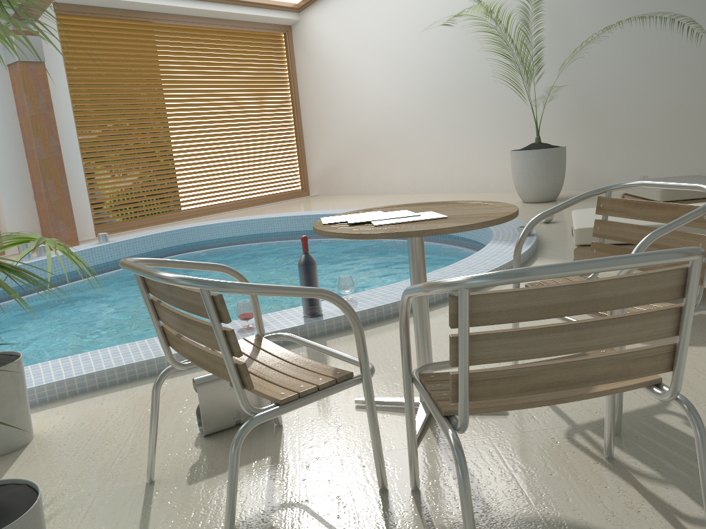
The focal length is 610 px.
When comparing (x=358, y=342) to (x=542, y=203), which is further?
(x=542, y=203)

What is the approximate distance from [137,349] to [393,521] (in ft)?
6.04

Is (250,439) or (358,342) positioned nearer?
(358,342)

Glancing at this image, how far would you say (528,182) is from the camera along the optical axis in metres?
7.31

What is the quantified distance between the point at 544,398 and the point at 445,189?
323 inches

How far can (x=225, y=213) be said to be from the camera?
9619mm

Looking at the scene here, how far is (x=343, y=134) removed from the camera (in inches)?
415

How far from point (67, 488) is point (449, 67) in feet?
27.0

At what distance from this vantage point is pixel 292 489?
1.81 metres

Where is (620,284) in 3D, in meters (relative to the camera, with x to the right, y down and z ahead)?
(0.55, 0.04, 1.25)

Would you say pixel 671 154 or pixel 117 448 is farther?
pixel 671 154

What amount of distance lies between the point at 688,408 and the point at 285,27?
10476 millimetres

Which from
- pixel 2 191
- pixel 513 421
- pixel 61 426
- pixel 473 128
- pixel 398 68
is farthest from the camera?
pixel 398 68

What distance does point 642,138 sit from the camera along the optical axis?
7.51 metres

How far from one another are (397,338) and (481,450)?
1.16 metres

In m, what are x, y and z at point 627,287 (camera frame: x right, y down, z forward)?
(0.56, 0.05, 1.26)

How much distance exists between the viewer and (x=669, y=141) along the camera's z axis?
7330 mm

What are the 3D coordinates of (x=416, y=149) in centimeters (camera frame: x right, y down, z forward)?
(101, -181, 965)

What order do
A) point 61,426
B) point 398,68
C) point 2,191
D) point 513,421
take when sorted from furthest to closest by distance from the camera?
point 398,68 > point 2,191 > point 61,426 > point 513,421

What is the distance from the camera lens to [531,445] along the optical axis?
6.33ft

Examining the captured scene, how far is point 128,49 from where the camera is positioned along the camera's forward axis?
8.71 m

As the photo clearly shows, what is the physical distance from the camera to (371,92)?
997cm

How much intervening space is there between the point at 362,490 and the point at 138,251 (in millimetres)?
6163
